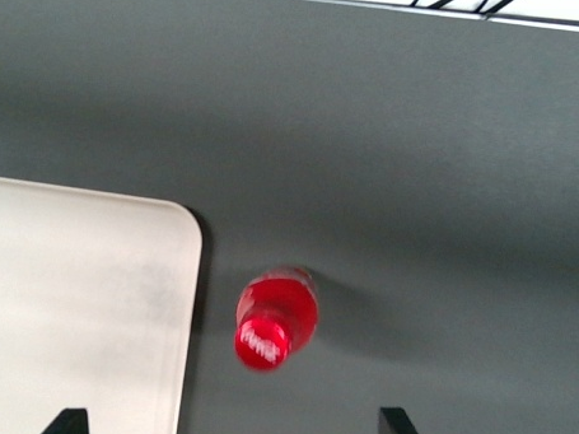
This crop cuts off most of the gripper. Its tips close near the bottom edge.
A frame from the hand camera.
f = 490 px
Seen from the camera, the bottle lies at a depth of 25.0cm.
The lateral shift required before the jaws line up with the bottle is 1.8cm right.
